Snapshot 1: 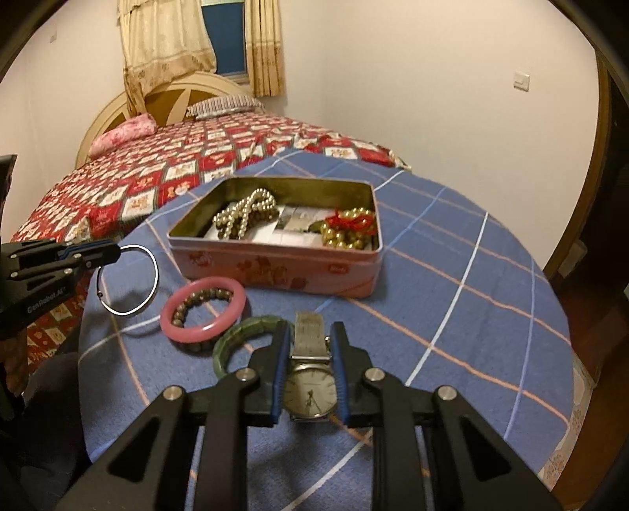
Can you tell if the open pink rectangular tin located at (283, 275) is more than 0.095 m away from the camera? Yes
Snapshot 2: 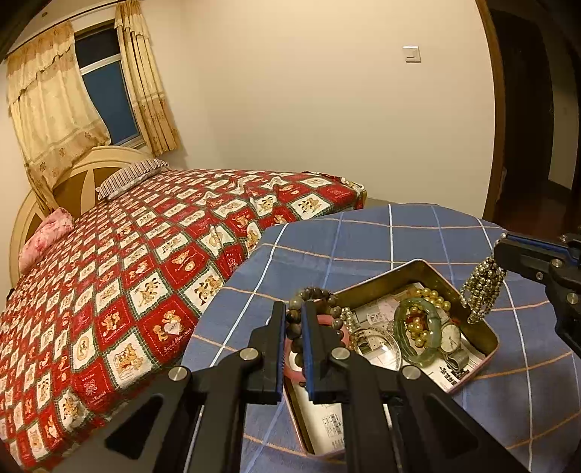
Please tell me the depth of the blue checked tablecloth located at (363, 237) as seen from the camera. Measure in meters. 0.372 m
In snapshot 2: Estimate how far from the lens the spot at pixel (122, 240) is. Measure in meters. 0.634 m
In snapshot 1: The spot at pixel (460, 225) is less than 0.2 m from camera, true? No
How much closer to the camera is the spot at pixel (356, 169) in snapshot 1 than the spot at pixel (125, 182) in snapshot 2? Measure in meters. 1.004 m
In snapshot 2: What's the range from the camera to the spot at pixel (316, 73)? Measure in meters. 1.233 m
